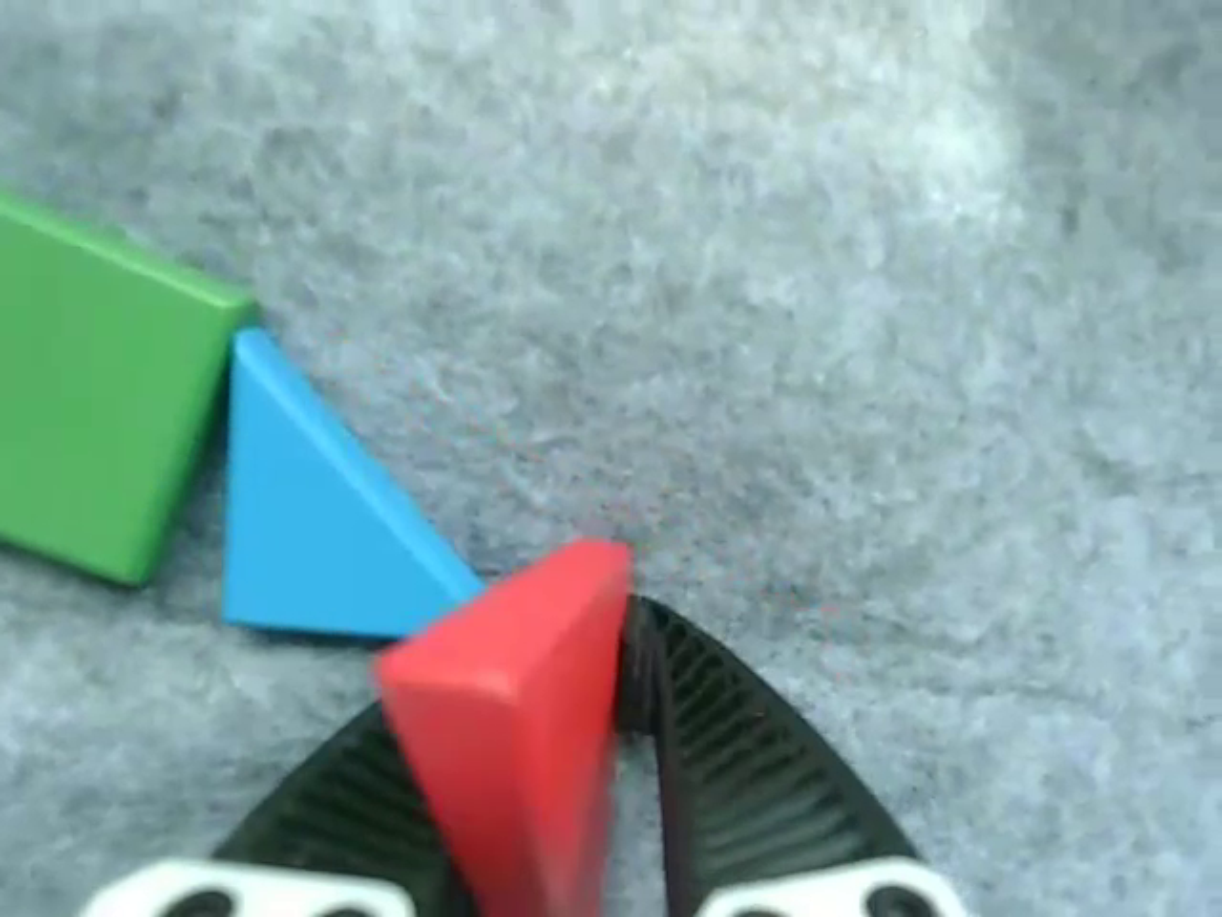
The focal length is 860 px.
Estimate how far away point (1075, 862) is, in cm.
11.9
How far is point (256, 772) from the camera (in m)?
0.097
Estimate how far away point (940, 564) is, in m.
0.111
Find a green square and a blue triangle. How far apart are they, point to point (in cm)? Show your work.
Green square: at (96, 390), depth ≈ 8.2 cm
Blue triangle: at (316, 516), depth ≈ 9.0 cm
Offset across the image ≈ 2.2 cm
Depth offset = 9.0 − 8.2 = 0.8 cm
Total distance = √(offset across the image² + depth offset²) = √(2.2² + 0.8²) = 2.3 cm
